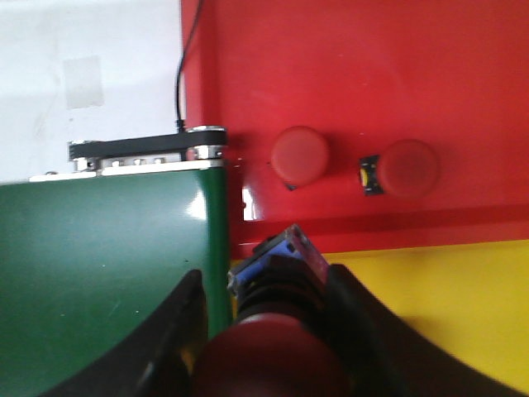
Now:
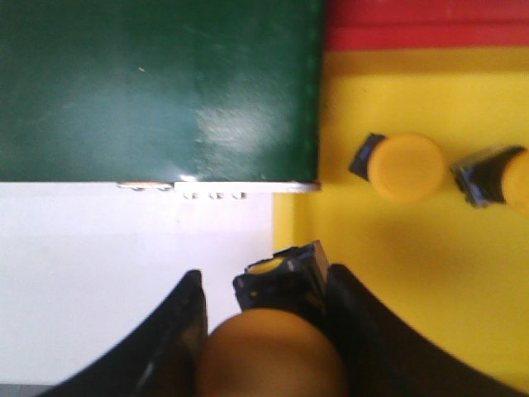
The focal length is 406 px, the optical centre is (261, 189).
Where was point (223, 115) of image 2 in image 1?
hidden
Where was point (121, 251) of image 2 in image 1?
out of view
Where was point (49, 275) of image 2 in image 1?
out of view
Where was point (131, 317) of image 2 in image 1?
out of view
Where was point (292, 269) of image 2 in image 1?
moved
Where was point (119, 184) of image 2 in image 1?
out of view
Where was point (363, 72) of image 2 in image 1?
hidden
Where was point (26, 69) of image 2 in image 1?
out of view
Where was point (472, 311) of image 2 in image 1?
out of view
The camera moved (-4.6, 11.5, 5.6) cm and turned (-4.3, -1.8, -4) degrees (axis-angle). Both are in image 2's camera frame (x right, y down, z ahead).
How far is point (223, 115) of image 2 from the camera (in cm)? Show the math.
Same point in image 1: hidden, so can't triangulate
Estimated depth ≈ 22.2 cm
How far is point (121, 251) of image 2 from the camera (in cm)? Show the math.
Same point in image 1: out of view, so can't triangulate
Estimated depth ≈ 30.5 cm
